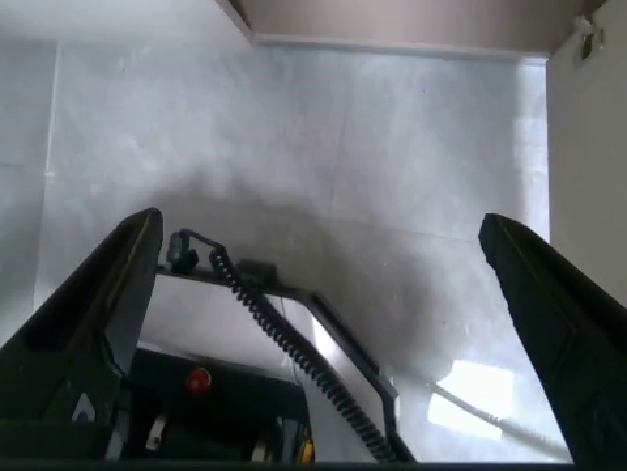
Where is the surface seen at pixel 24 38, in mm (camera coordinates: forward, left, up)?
(663, 467, 318)

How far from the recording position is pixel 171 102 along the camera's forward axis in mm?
718

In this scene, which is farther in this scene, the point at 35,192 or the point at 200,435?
the point at 35,192

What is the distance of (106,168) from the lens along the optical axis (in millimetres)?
760

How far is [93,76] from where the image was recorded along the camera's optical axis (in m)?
0.745

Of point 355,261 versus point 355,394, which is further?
point 355,261

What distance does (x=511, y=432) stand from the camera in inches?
25.67

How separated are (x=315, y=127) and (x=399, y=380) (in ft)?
1.369

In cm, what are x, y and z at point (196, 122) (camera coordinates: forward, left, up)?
(71.0, 19.7, 19.0)

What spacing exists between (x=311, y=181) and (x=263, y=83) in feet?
0.570

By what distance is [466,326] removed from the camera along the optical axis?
25.33 inches

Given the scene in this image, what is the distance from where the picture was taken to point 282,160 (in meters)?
0.679

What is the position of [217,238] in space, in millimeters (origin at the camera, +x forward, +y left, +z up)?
(721, 164, -6)

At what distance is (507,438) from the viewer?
656 mm

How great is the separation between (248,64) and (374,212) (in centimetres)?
30.7

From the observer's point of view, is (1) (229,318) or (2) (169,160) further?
(2) (169,160)

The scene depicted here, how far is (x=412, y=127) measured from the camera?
0.629 metres

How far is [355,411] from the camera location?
0.480 meters

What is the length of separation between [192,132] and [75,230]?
1.007 feet

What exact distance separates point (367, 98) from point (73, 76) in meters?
0.534

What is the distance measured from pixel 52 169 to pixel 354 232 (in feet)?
1.914
